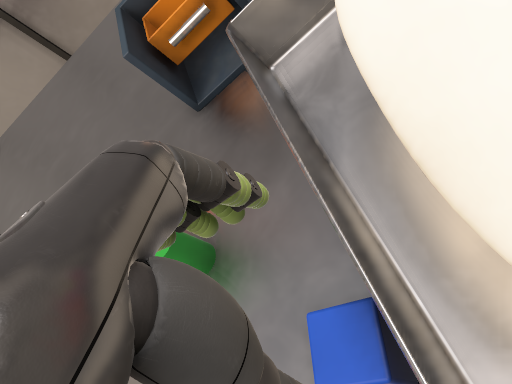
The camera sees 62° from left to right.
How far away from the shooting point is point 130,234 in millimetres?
100

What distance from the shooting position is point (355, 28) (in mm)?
273

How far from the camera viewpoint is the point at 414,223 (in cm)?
31.1

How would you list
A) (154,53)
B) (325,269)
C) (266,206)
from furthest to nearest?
(154,53)
(266,206)
(325,269)

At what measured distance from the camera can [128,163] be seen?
0.120 meters

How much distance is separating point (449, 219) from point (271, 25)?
0.275 m

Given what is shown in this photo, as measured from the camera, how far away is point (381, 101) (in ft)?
0.803

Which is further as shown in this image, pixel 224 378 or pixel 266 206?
pixel 266 206

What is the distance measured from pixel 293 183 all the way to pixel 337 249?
85 mm

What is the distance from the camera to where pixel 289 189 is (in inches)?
15.88

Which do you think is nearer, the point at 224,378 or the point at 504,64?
the point at 224,378

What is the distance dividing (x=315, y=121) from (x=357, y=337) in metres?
0.220

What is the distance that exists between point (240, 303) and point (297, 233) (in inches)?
3.28

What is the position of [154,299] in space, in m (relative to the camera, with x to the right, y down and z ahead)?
(-0.023, 0.024, 0.095)

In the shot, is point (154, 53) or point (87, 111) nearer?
point (154, 53)

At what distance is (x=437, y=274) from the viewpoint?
0.288 m

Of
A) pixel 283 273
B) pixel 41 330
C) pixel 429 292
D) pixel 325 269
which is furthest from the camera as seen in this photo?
pixel 283 273

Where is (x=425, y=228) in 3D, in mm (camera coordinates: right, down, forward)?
(122, 26, 305)

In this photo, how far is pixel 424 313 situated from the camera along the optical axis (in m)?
0.282

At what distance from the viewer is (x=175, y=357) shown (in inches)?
3.76

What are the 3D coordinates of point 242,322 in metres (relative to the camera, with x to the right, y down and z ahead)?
(-0.003, 0.034, 0.109)

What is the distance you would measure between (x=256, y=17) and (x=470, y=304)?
33.2 cm

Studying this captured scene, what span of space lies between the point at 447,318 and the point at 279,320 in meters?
0.135
